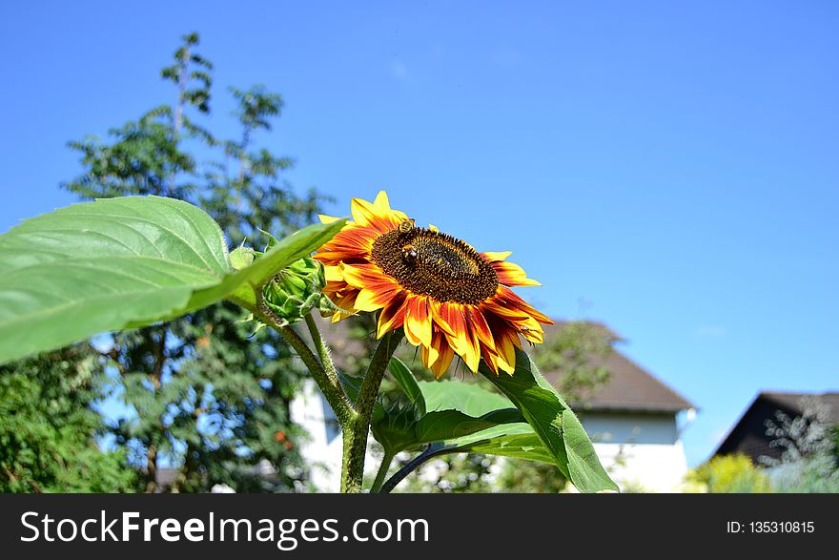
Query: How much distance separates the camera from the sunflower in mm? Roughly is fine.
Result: 721
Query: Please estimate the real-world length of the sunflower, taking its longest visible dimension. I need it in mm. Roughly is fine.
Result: 148
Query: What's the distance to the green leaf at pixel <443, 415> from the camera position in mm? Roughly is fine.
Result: 755
